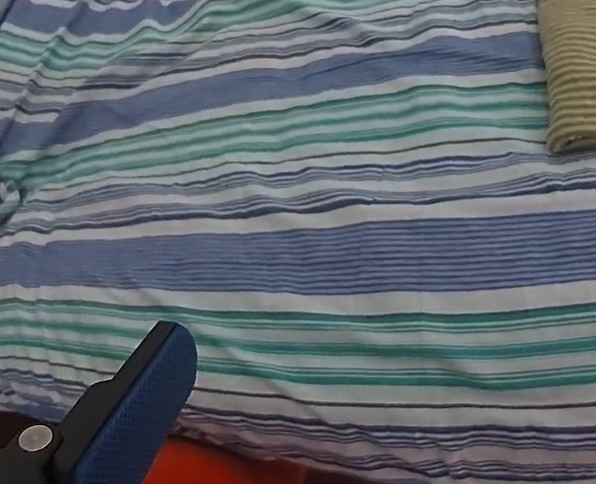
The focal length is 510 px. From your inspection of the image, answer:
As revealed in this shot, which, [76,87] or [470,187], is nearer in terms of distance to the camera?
[470,187]

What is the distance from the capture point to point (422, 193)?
1.172 feet

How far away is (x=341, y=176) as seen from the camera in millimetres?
396

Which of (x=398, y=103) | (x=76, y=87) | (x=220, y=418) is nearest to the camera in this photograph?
(x=220, y=418)

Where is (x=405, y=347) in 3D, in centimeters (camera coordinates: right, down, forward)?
(6.5, 6.7, 31.1)

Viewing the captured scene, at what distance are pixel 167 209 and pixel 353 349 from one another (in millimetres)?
224

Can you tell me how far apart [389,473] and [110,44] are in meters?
0.602

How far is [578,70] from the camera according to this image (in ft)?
1.050

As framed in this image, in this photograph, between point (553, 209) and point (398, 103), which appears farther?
point (398, 103)

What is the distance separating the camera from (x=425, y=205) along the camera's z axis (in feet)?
1.148

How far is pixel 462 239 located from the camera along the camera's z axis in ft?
1.063

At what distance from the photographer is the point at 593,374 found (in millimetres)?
254

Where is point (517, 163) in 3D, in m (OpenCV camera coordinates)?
(0.154, -0.054, 0.333)

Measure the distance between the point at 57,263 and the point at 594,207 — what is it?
19.09 inches

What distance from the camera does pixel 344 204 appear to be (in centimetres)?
37.8

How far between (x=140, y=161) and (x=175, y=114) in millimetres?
63

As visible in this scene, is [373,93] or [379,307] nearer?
[379,307]

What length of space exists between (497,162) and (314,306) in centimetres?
16.5

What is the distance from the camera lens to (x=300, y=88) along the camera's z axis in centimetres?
47.2

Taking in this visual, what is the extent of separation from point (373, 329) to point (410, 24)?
0.304 meters

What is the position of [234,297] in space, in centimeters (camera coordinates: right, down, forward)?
(-4.8, 4.1, 37.6)

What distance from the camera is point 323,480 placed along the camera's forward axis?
29.42 inches

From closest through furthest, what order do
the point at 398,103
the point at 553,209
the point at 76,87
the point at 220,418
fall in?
the point at 553,209 → the point at 220,418 → the point at 398,103 → the point at 76,87
